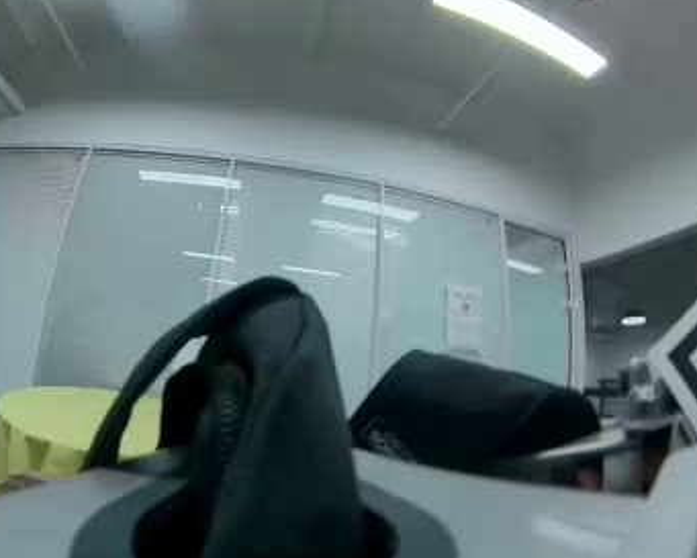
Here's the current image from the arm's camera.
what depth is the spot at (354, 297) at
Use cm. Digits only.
215.9
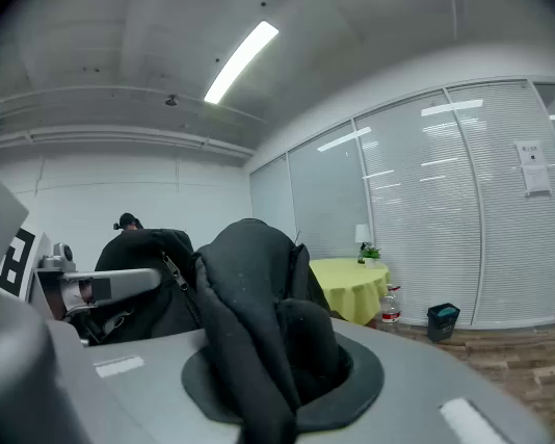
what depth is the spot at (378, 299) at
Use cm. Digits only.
91.9
